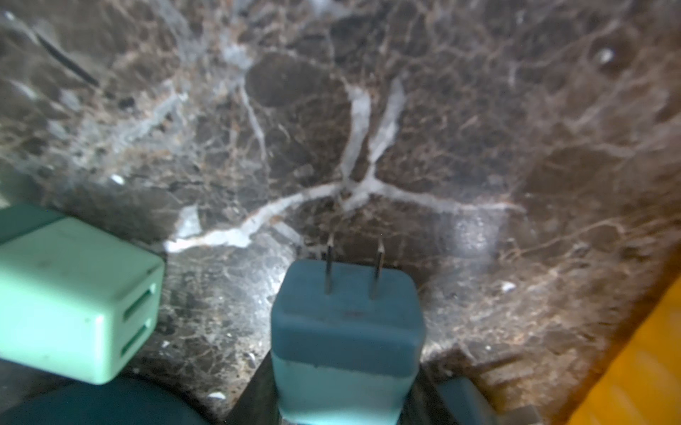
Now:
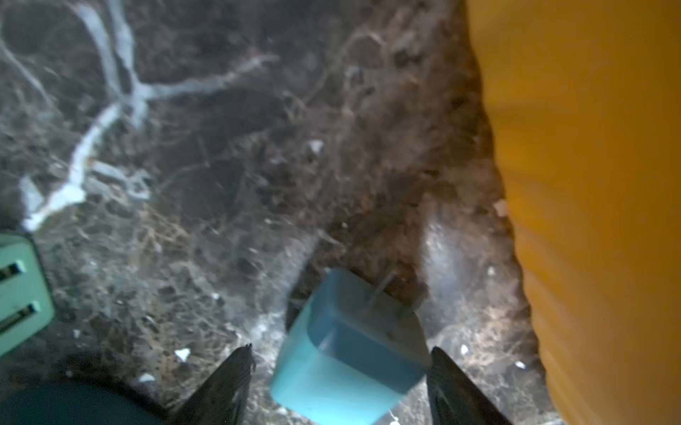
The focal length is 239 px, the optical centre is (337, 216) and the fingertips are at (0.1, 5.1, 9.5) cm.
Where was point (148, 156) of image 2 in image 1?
[340, 236]
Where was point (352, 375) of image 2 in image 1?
out of view
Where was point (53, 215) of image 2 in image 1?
[202, 247]
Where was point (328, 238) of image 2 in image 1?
[467, 352]
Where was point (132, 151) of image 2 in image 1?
[326, 227]
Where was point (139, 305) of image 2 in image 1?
[248, 343]
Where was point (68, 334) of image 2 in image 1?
[156, 342]
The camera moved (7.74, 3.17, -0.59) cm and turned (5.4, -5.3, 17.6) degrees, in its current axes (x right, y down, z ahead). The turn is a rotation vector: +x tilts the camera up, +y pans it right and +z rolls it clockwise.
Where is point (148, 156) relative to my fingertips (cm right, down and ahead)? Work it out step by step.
Match in image 1: (340, 236)
Lens distortion: small
With the camera's turn undone = (340, 236) rotated by (-5.4, 5.3, -17.6) degrees = (372, 253)
Shift in x = 372 - 148 = 224 px
Pixels from centre = 372 - 337 = 35 px
Depth = (focal length * move right - pixels from centre * move ahead) / shift = (239 * 7.74 - 35 * (-0.59)) / 224 = (1849.86 - (-20.65)) / 224 = 1870.51 / 224 = 8.4 cm
Right of the camera = (x - centre x) * depth / focal length = (148 - 337) * 8.4 / 239 = -6.6 cm
Down from the camera = (y - centre y) * depth / focal length = (156 - 216) * 8.4 / 239 = -2.1 cm
Offset = (right, down, depth) - fingertips = (-6.6, -2.1, 8.4) - (0.1, 5.1, 9.5) = (-6.7, -7.2, -1.1) cm
Between the fingers? no
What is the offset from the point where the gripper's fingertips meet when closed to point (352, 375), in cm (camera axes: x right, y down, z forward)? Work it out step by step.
Match in image 1: out of view, so can't triangulate
Depth: about 7.6 cm
Right of the camera: about 0.5 cm
Down from the camera: about 4.7 cm
Offset = (right, down, depth) - fingertips = (0.5, 4.7, 7.6) - (0.1, 5.1, 9.5) = (0.4, -0.4, -1.9) cm
Between the fingers? maybe
